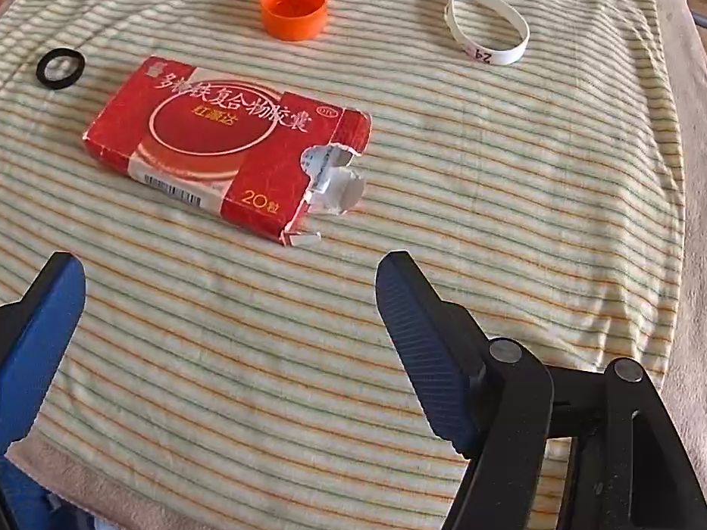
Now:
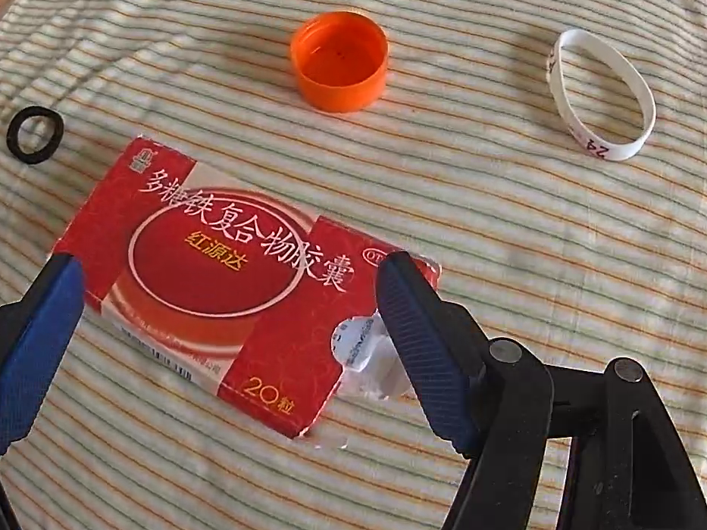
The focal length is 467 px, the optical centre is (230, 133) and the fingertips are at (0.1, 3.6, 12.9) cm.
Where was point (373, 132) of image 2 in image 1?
[318, 51]
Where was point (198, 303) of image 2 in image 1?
[204, 147]
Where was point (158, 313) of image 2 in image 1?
[174, 157]
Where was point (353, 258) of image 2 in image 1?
[310, 112]
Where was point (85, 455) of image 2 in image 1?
[108, 294]
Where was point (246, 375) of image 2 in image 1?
[242, 189]
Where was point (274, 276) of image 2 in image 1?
[257, 126]
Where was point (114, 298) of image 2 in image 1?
[140, 153]
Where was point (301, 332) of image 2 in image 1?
[279, 157]
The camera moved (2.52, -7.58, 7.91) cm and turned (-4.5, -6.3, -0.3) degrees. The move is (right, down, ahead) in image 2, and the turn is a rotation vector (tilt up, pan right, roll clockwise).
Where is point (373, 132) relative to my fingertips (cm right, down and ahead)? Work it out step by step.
In image 1: (318, 51)
Lens distortion: small
Corrected for the turn = (318, 51) rotated by (4.5, 6.3, 0.3) degrees = (375, 10)
Parallax in y = 10 - 132 = -122 px
Pixels from centre = 10 - 133 = -123 px
Depth = (focal length · move down - pixels from centre · move ahead) / parallax = (467 · (-7.58) - (-123) · 7.91) / (-122) = (-3539.86 - (-972.93)) / (-122) = -2566.93 / (-122) = 21.0 cm
Right of the camera = (x - centre x) · depth / focal length = (373 - 230) · 21.0 / 467 = 6.4 cm
Down from the camera = (y - centre y) · depth / focal length = (132 - 133) · 21.0 / 467 = 0.0 cm
Offset = (right, down, depth) - fingertips = (6.4, 0.0, 21.0) - (0.1, 3.6, 12.9) = (6.3, -3.6, 8.1) cm
Between the fingers? no
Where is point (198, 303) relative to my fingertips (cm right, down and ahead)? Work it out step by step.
In image 1: (204, 147)
Lens distortion: small
Corrected for the turn = (204, 147) rotated by (4.5, 6.3, 0.3) degrees = (255, 110)
Parallax in y = 110 - 303 = -193 px
Pixels from centre = 110 - 133 = -23 px
Depth = (focal length · move down - pixels from centre · move ahead) / parallax = (467 · (-7.58) - (-23) · 7.91) / (-193) = (-3539.86 - (-181.93)) / (-193) = -3357.93 / (-193) = 17.4 cm
Right of the camera ≈ -1.2 cm
Down from the camera ≈ 6.7 cm
Offset = (right, down, depth) - fingertips = (-1.2, 6.7, 17.4) - (0.1, 3.6, 12.9) = (-1.3, 3.1, 4.5) cm
Between the fingers? no
